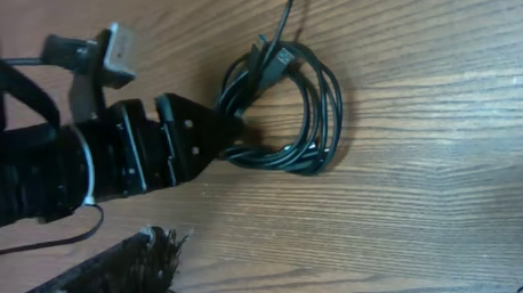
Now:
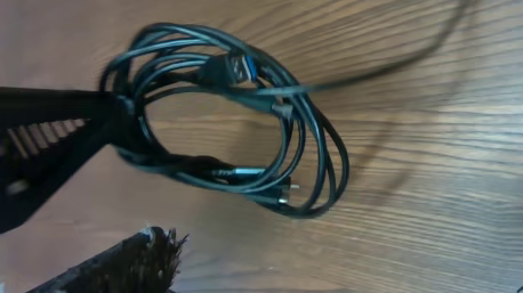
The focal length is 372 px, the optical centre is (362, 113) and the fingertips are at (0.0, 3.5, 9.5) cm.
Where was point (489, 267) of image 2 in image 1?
[434, 229]
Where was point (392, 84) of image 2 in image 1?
[334, 66]
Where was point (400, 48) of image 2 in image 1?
[339, 30]
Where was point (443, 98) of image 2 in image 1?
[383, 74]
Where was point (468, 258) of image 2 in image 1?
[415, 223]
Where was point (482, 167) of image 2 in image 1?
[422, 136]
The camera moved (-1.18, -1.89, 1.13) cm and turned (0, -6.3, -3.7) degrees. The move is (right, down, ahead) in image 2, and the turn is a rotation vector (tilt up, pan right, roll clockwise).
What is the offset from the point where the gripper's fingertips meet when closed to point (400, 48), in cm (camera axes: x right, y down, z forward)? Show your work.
In image 1: (339, 30)
Lens distortion: small
Corrected for the turn = (339, 30) rotated by (0, 6.3, 3.7) degrees = (385, 30)
Parallax in y = 30 − 48 = -18 px
Pixels from centre = 30 − 113 = -83 px
Depth = (focal length × move down − pixels from centre × move ahead) / parallax = (372 × (-1.89) − (-83) × 1.13) / (-18) = (-703.08 − (-93.79)) / (-18) = -609.29 / (-18) = 33.8 cm
Right of the camera = (x − centre x) × depth / focal length = (400 − 362) × 33.8 / 372 = 3.5 cm
Down from the camera = (y − centre y) × depth / focal length = (48 − 113) × 33.8 / 372 = -5.9 cm
Offset = (right, down, depth) − fingertips = (3.5, -5.9, 33.8) − (0.0, 3.5, 9.5) = (3.5, -9.4, 24.3) cm
Would the fingertips close on that exact spot? no
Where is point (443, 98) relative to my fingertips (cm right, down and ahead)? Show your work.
In image 1: (383, 74)
Lens distortion: small
Corrected for the turn = (383, 74) rotated by (0, 6.3, 3.7) degrees = (427, 76)
Parallax in y = 76 − 98 = -22 px
Pixels from centre = 76 − 113 = -37 px
Depth = (focal length × move down − pixels from centre × move ahead) / parallax = (372 × (-1.89) − (-37) × 1.13) / (-22) = (-703.08 − (-41.81)) / (-22) = -661.27 / (-22) = 30.1 cm
Right of the camera = (x − centre x) × depth / focal length = (443 − 362) × 30.1 / 372 = 6.6 cm
Down from the camera = (y − centre y) × depth / focal length = (98 − 113) × 30.1 / 372 = -1.2 cm
Offset = (right, down, depth) − fingertips = (6.6, -1.2, 30.1) − (0.0, 3.5, 9.5) = (6.6, -4.7, 20.6) cm
Would the fingertips close on that exact spot? no
